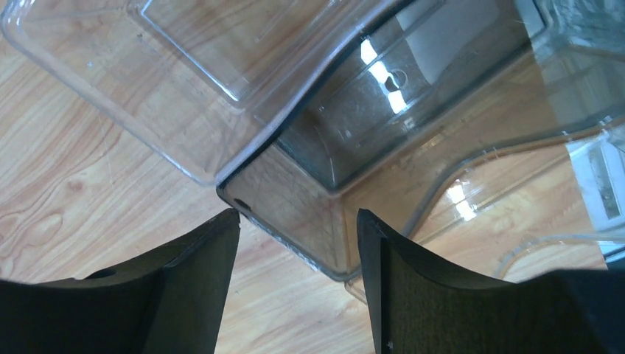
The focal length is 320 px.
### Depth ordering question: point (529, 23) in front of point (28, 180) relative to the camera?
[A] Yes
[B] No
[A] Yes

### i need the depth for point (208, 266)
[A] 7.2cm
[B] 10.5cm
[B] 10.5cm

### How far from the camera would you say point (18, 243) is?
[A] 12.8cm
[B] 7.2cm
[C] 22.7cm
[C] 22.7cm

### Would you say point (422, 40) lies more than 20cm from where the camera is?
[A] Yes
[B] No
[B] No

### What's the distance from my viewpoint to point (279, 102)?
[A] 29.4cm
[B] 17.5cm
[B] 17.5cm

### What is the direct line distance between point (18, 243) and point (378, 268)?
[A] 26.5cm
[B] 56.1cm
[A] 26.5cm

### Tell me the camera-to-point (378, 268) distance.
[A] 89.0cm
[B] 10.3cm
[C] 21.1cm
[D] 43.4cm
[B] 10.3cm

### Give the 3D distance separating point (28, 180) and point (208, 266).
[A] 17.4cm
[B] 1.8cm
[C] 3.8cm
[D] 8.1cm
[A] 17.4cm

